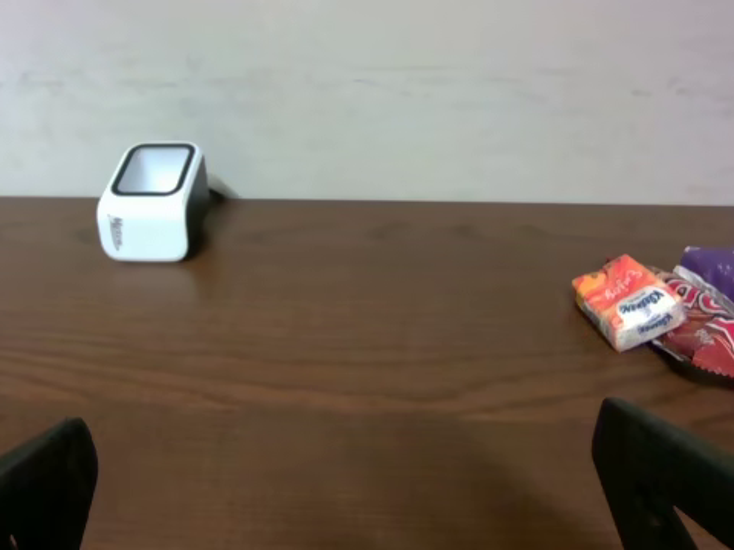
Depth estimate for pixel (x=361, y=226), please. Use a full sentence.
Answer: Seen from the camera, pixel (x=361, y=226) lies at a depth of 556 millimetres.
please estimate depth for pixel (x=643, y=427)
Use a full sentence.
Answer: The camera's distance to pixel (x=643, y=427) comes out to 86 millimetres.
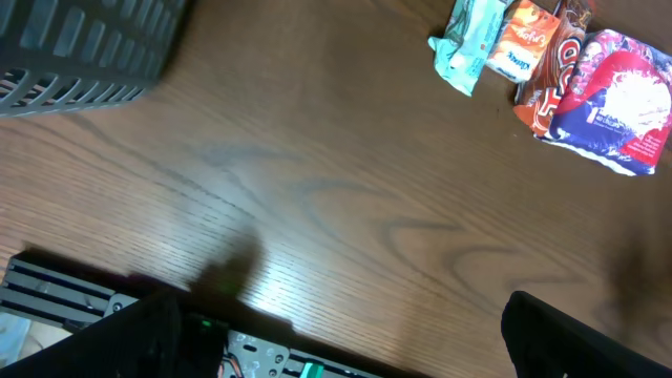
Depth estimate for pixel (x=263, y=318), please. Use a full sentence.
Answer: Seen from the camera, pixel (x=263, y=318) lies at a depth of 410 millimetres.
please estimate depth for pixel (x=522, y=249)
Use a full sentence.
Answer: The camera's distance to pixel (x=522, y=249) comes out to 433 millimetres.
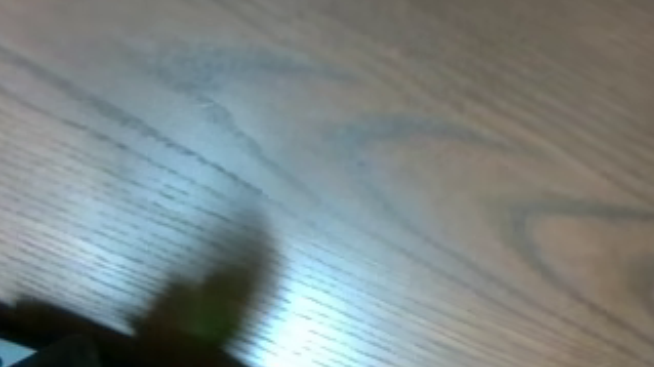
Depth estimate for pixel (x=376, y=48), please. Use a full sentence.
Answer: Seen from the camera, pixel (x=376, y=48) lies at a depth of 374 millimetres.
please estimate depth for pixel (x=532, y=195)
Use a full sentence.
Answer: The camera's distance to pixel (x=532, y=195) comes out to 393 millimetres.
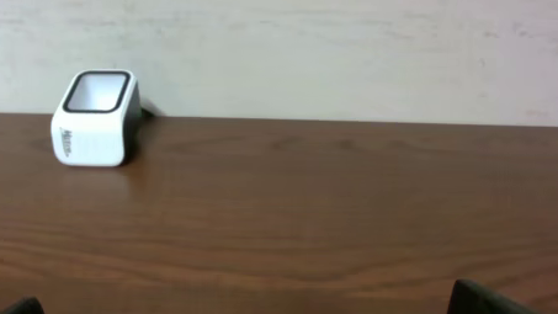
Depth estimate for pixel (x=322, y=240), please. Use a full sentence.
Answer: Seen from the camera, pixel (x=322, y=240) lies at a depth of 362 millimetres.
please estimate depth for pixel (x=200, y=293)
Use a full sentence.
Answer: The camera's distance to pixel (x=200, y=293) comes out to 300 millimetres.
